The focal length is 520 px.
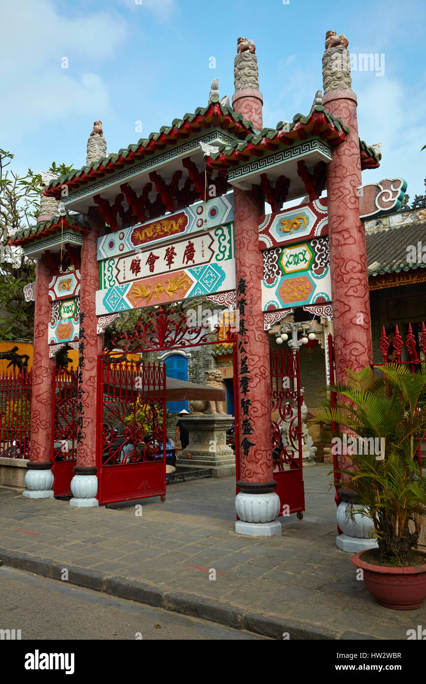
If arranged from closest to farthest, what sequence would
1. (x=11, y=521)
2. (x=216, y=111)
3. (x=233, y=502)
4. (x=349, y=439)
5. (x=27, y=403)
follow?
(x=349, y=439), (x=216, y=111), (x=11, y=521), (x=233, y=502), (x=27, y=403)

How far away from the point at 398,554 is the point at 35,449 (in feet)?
23.7

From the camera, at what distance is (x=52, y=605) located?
452cm

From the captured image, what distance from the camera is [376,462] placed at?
4234 millimetres

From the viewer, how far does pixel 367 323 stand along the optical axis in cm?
585

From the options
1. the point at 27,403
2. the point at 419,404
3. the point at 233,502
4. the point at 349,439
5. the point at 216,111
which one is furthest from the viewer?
the point at 27,403

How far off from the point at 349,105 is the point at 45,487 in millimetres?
7874

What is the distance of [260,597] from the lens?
434cm

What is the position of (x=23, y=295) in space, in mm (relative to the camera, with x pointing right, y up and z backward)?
(-4685, 1136, -12844)

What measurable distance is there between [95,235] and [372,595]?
7.13m

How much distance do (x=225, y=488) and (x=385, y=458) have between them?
715cm

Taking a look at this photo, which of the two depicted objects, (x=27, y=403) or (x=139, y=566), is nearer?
(x=139, y=566)

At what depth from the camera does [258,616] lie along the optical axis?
12.8 feet

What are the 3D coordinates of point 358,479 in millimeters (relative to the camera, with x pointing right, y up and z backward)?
(1218, -1148, -4355)

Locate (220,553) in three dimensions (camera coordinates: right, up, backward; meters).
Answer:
(0.08, -2.31, -5.69)

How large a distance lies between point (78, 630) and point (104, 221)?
7051 millimetres

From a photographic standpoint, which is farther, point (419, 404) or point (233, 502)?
point (233, 502)

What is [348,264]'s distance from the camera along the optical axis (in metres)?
5.88

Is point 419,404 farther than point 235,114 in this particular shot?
No

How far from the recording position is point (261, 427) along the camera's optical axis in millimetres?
6535

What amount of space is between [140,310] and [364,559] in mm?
6797

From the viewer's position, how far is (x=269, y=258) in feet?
22.0

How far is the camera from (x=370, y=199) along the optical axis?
19.2ft
